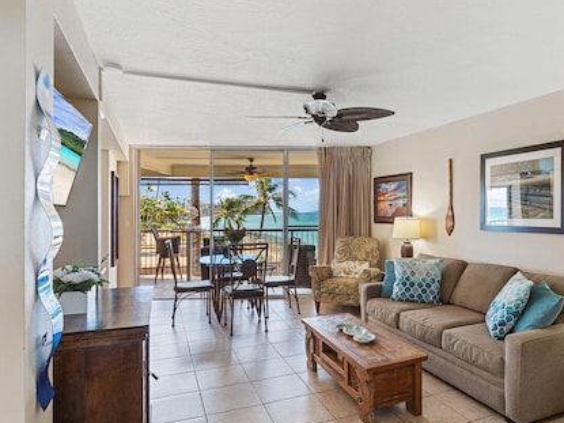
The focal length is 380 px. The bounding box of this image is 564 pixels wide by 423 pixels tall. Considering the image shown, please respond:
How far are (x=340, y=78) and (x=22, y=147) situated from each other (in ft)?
7.46

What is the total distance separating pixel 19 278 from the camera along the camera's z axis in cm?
122

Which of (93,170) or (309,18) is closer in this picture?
(309,18)

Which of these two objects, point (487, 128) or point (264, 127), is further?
point (264, 127)

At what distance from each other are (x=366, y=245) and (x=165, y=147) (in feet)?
11.5

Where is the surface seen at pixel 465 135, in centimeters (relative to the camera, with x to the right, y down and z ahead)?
(206, -85, 409)

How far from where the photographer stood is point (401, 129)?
15.7 feet

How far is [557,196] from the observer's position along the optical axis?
303cm

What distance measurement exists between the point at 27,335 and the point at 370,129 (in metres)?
4.29

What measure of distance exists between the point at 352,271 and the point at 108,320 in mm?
3790

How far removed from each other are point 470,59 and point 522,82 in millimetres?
762

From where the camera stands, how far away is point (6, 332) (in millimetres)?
1210

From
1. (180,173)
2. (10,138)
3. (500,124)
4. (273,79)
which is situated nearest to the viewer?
(10,138)

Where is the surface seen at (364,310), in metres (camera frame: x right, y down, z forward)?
(0.93, 1.09, 4.17)

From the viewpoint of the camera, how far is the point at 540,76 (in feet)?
9.03

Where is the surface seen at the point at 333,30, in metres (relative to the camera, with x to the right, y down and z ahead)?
(0.30, -1.02, 2.16)

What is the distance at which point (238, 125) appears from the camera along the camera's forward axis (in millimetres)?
4758

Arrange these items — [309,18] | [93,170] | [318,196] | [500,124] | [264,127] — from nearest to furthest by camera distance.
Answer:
[309,18] < [93,170] < [500,124] < [264,127] < [318,196]

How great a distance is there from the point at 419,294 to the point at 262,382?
1756mm

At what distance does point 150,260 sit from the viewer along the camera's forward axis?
8591 millimetres

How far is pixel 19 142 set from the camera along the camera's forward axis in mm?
1220

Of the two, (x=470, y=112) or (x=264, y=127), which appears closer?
(x=470, y=112)

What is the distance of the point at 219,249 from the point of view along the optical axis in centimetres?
632
